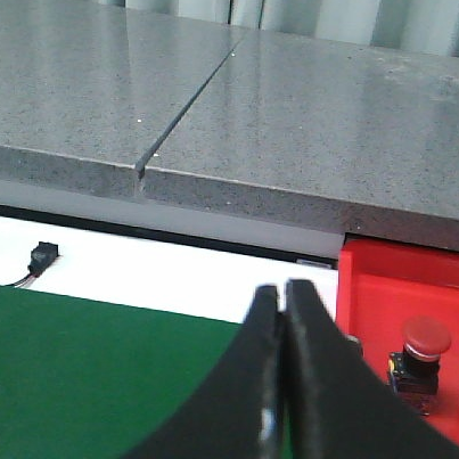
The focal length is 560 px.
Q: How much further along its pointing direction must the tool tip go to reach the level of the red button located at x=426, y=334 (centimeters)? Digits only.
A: 26.3
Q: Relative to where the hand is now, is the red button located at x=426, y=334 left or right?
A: right
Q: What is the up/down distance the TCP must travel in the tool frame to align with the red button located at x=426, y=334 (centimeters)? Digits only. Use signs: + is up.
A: -19.6
